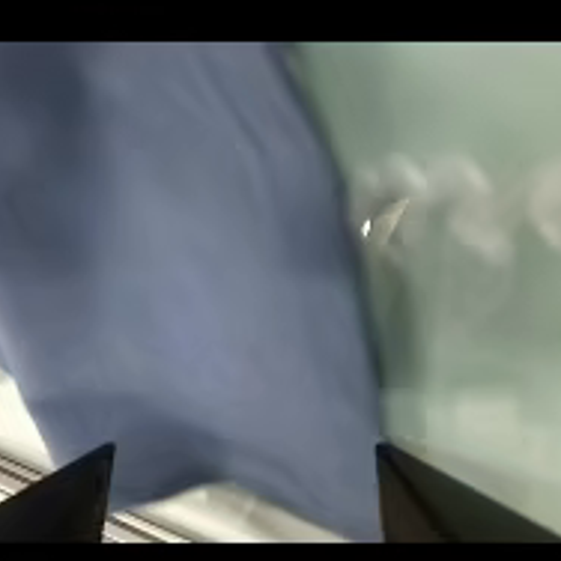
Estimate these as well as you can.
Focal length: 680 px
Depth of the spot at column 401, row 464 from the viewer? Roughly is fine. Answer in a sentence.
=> Its depth is about 0.18 m.
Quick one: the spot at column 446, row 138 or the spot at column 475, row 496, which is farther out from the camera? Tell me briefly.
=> The spot at column 475, row 496, I'd say.
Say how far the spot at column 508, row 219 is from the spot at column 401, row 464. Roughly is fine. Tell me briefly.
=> Straight line: 0.07 m.
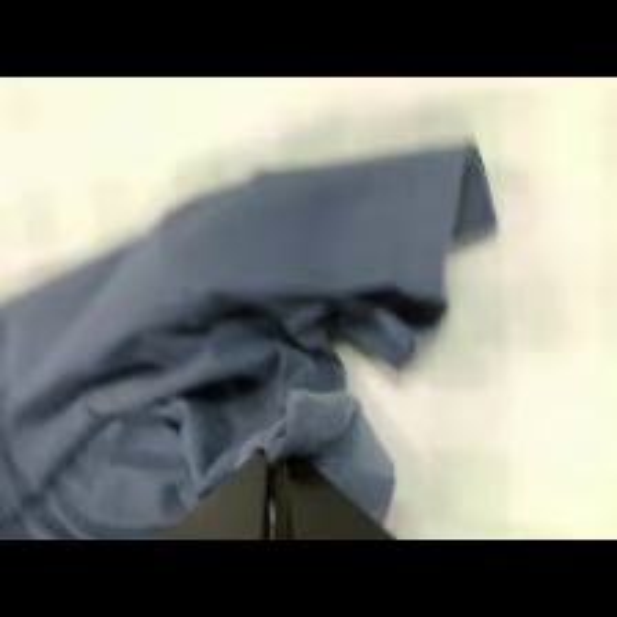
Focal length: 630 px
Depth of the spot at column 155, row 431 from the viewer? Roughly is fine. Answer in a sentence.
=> Its depth is about 0.37 m.
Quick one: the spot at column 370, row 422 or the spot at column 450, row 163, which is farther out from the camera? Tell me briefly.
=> The spot at column 370, row 422, I'd say.
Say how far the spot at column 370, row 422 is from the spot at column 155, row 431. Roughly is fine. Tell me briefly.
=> Straight line: 0.12 m.
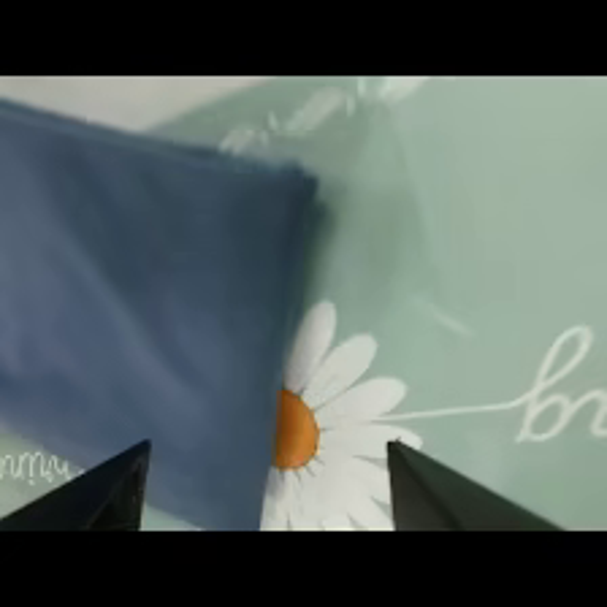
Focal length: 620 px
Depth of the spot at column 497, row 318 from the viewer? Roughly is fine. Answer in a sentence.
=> Its depth is about 0.21 m.
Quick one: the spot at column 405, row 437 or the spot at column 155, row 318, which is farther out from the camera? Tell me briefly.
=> The spot at column 155, row 318, I'd say.
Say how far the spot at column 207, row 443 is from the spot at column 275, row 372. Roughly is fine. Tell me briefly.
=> Straight line: 0.05 m.
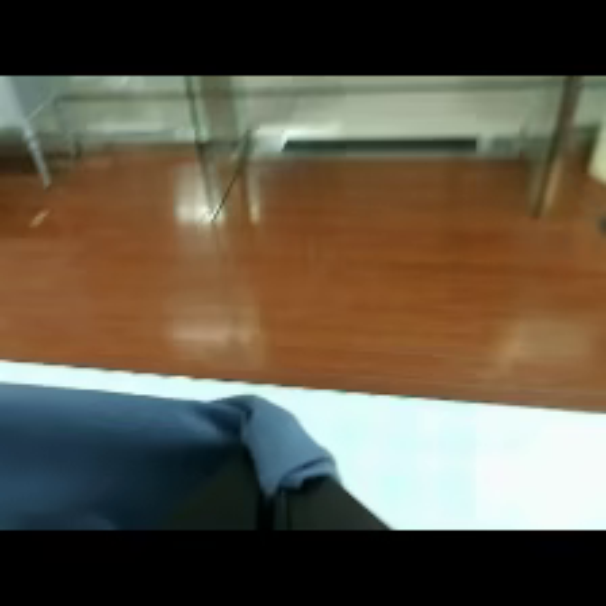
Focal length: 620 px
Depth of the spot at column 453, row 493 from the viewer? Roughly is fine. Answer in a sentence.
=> Its depth is about 0.79 m.
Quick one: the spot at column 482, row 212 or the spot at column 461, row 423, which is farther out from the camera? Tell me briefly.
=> The spot at column 482, row 212, I'd say.
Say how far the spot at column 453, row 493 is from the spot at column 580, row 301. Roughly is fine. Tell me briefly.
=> Straight line: 1.79 m.
